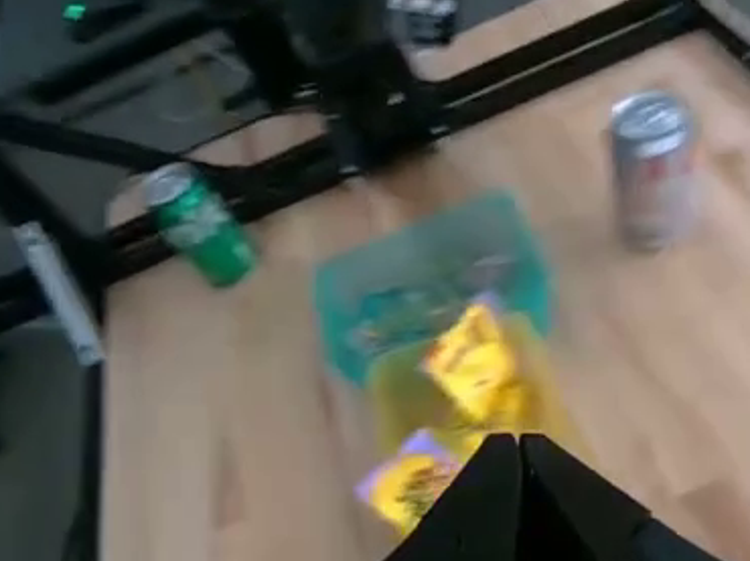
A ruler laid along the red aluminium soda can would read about 13.0 centimeters.
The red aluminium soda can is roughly 5.8 centimeters across.
